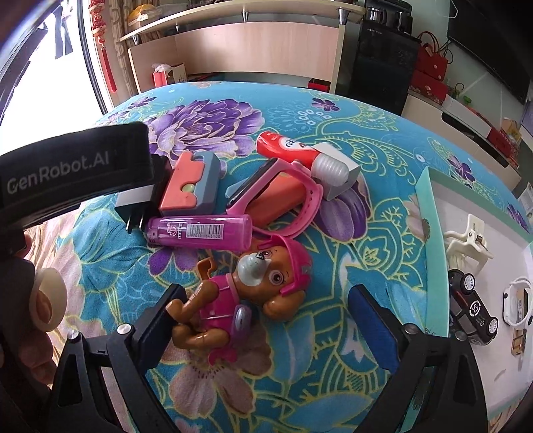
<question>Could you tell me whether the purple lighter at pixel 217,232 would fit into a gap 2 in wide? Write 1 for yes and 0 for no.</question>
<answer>1</answer>
